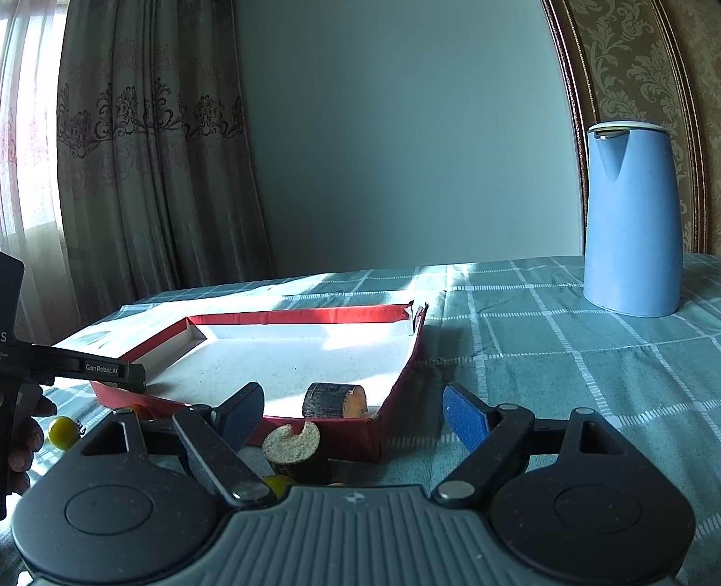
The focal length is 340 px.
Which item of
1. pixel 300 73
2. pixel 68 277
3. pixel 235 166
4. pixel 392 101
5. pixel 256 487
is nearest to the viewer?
pixel 256 487

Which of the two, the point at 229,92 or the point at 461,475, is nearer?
the point at 461,475

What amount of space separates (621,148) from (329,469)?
16.85 inches

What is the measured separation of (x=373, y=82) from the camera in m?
1.07

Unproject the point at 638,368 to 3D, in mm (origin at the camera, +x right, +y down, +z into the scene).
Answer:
(238, 62, 223)

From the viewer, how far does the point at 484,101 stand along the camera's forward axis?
923mm

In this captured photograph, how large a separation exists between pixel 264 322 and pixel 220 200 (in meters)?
1.04

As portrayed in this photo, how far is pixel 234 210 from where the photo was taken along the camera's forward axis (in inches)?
52.88

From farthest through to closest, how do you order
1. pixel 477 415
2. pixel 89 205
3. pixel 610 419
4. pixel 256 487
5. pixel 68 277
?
pixel 89 205, pixel 68 277, pixel 610 419, pixel 477 415, pixel 256 487

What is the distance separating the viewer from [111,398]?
0.889ft

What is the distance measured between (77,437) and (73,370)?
0.11 meters

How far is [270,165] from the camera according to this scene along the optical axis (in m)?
1.36

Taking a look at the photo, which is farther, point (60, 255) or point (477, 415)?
point (60, 255)

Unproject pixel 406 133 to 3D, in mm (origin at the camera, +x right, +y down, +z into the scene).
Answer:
(154, -534, 1080)

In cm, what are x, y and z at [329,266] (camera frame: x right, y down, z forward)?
(-12.2, -10.6, 136.9)

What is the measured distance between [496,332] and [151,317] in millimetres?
608

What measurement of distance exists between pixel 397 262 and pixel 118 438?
46.97 inches

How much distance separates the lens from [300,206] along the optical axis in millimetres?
1347

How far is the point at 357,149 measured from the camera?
117.5cm

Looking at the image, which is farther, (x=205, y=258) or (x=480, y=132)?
(x=205, y=258)

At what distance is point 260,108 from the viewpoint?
1299mm

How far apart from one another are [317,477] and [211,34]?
1.64 m

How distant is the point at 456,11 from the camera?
855 millimetres
